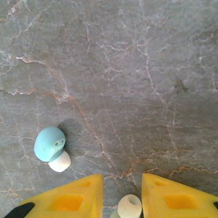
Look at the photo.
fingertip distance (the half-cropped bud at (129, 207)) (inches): 0.5
